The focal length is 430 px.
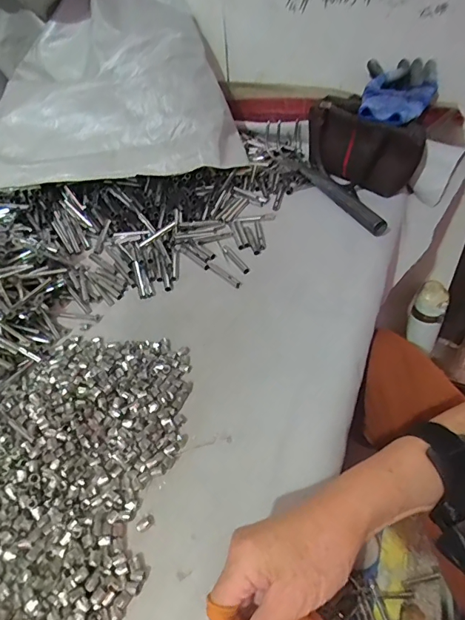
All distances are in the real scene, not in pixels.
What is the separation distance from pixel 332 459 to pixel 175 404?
0.175 metres

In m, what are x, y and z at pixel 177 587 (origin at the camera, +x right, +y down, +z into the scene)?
(-0.046, 0.232, 0.363)

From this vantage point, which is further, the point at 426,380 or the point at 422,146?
the point at 422,146

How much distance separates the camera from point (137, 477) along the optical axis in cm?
42.7

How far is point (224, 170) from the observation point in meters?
0.752

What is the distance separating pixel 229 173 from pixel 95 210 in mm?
236

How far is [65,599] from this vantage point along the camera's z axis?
0.357 meters

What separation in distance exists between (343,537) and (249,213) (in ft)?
1.712

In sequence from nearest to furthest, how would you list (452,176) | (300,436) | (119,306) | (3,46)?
(300,436), (119,306), (452,176), (3,46)

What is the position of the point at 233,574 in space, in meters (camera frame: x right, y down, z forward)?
(0.001, 0.173, 0.284)

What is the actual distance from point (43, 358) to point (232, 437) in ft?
0.871

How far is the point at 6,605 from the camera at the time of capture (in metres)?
0.353

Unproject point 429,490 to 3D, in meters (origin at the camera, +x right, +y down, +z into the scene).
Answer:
(0.143, 0.130, 0.314)

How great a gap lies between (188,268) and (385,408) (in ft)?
1.062

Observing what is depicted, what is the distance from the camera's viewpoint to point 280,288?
567mm

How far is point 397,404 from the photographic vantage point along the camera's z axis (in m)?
0.527

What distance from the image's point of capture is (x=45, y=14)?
77.9 centimetres

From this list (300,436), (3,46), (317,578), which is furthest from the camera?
(3,46)

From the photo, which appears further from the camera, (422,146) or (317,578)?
(422,146)

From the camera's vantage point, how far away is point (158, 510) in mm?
407

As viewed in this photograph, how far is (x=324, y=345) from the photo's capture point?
50.2 centimetres

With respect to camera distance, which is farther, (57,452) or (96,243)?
(96,243)

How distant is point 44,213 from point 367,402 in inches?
22.44
